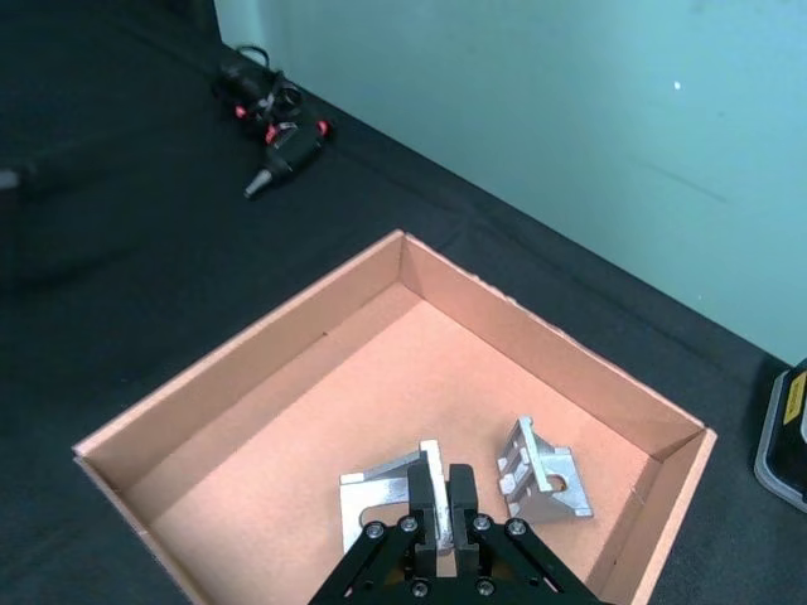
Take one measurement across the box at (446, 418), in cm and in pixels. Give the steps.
Actual span ≈ 26.7 cm
Edge pixels: (115, 418), (696, 418)
Span in the image = 696 - 115 = 581 px
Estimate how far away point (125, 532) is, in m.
0.212
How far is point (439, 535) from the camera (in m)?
0.140
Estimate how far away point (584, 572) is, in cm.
22.3
